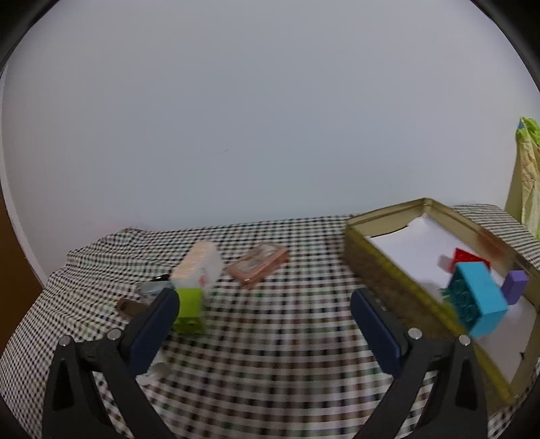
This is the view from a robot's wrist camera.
How far off is the point at <202, 61> from whoever took this picture? [cm] Reply in plain English. From the lens, the point at <202, 61> is about 25.2 cm away.
How far off is the point at <192, 332> from whoever took this picture? [cm] Reply in plain English. From the lens, the point at <192, 332> is about 17.3 cm away.
How far off is the point at <296, 261> from whoever took this picture? [cm] Reply in plain English. From the lens, the point at <296, 261> is about 26.3 cm away.
How far off is the point at <440, 271> from whoever took this picture? [cm] Reply in plain English. From the lens, the point at <440, 271> is about 18.8 cm away.
How far off is the point at <165, 114> from whoever took this picture? [cm] Reply in plain English. From the lens, the point at <165, 114> is about 30.0 cm away.
How far off is the point at <358, 125> from whoever took this picture? [cm] Reply in plain English. From the lens, the point at <358, 125> is about 29.3 cm away.
